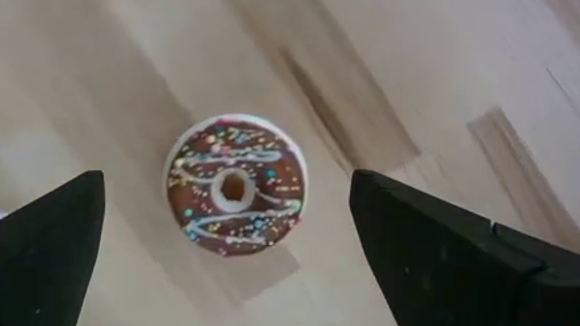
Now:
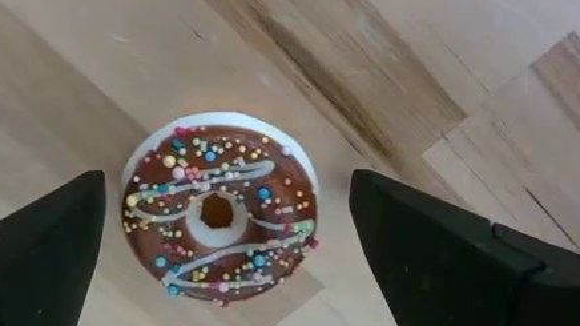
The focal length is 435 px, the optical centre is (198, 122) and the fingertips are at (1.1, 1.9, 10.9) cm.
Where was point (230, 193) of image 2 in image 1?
[246, 172]
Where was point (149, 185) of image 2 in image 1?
[194, 153]
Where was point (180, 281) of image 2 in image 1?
[199, 229]
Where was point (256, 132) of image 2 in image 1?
[271, 131]
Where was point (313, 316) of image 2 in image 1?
[289, 291]
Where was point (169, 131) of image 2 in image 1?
[214, 120]
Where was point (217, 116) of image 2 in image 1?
[247, 117]
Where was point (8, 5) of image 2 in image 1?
[121, 20]
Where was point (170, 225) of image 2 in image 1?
[201, 186]
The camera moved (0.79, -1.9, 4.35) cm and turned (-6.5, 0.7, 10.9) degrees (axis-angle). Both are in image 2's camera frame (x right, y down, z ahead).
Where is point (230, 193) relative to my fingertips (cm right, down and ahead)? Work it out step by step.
Match in image 1: (246, 172)
Lens distortion: small
Without the rotation = (246, 172) rotated by (6.5, -0.7, -10.9) degrees = (244, 113)
Disparity in y = 113 − 193 = -80 px
Pixels from centre = 113 − 122 = -9 px
Depth = (focal length × move down − pixels from centre × move ahead) / disparity = (435 × (-1.9) − (-9) × 4.35) / (-80) = (-826.5 − (-39.15)) / (-80) = -787.35 / (-80) = 9.8 cm
Right of the camera = (x − centre x) × depth / focal length = (230 − 198) × 9.8 / 435 = 0.7 cm
Down from the camera = (y − centre y) × depth / focal length = (193 − 122) × 9.8 / 435 = 1.6 cm
From the fingertips = (right, down, depth) − fingertips = (0.7, 1.6, 9.8) − (1.1, 1.9, 10.9) = (-0.4, -0.3, -1.1) cm
Between the fingers? yes
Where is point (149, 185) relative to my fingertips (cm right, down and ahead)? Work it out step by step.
Match in image 1: (194, 153)
Lens distortion: small
Without the rotation = (194, 153) rotated by (6.5, -0.7, -10.9) degrees = (190, 105)
Disparity in y = 105 − 185 = -80 px
Pixels from centre = 105 − 122 = -17 px
Depth = (focal length × move down − pixels from centre × move ahead) / disparity = (435 × (-1.9) − (-17) × 4.35) / (-80) = (-826.5 − (-73.95)) / (-80) = -752.55 / (-80) = 9.4 cm
Right of the camera = (x − centre x) × depth / focal length = (149 − 198) × 9.4 / 435 = -1.1 cm
Down from the camera = (y − centre y) × depth / focal length = (185 − 122) × 9.4 / 435 = 1.4 cm
From the fingertips = (right, down, depth) − fingertips = (-1.1, 1.4, 9.4) − (1.1, 1.9, 10.9) = (-2.2, -0.5, -1.5) cm
Between the fingers? maybe
